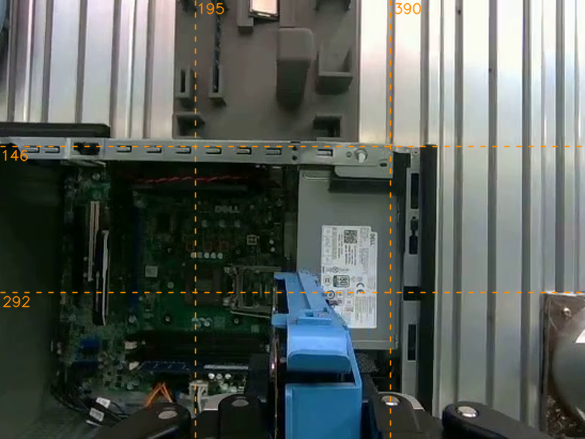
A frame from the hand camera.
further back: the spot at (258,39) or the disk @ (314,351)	the spot at (258,39)
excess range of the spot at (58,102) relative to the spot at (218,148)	7 in
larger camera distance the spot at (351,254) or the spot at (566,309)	the spot at (566,309)
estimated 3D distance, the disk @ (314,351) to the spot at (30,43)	21 in
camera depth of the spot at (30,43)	19 in
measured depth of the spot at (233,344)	18 in
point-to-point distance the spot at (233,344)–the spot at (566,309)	15 in
